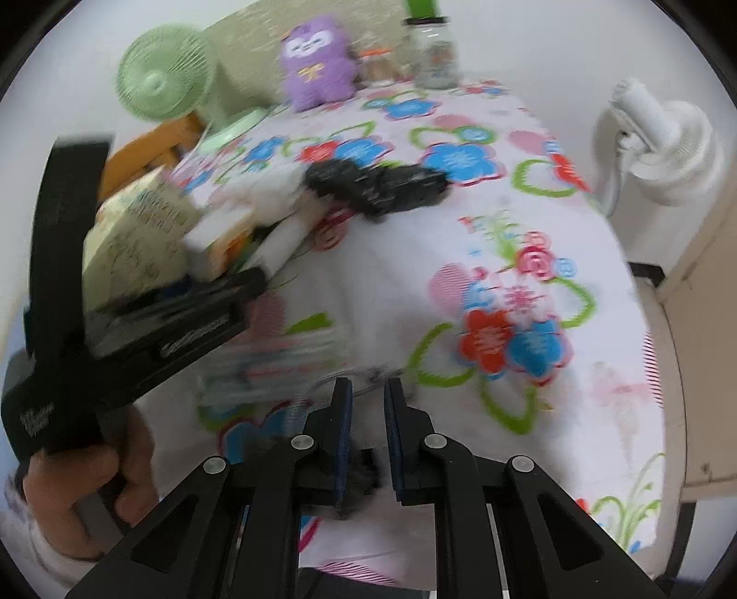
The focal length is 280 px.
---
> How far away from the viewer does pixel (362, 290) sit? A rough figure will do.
18 centimetres.
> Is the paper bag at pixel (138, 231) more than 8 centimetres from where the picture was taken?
Yes.
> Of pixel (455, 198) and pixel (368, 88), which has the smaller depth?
Pixel (455, 198).
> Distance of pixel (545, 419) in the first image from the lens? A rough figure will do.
12 centimetres.
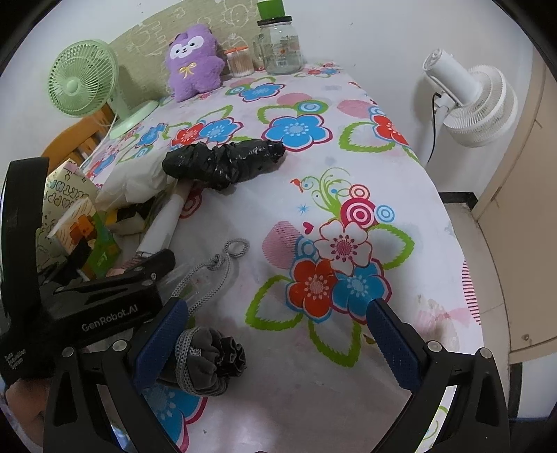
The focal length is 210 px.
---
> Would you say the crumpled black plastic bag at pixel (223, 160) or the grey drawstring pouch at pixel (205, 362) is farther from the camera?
The crumpled black plastic bag.
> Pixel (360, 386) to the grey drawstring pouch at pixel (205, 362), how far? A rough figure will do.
9 centimetres.
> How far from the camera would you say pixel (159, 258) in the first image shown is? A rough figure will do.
20 centimetres.
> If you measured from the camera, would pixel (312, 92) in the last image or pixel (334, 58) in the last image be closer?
Pixel (312, 92) in the last image.
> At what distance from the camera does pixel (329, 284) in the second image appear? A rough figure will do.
13 centimetres.
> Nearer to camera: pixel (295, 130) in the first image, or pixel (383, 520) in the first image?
Pixel (383, 520) in the first image.
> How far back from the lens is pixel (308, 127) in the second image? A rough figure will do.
23 centimetres.
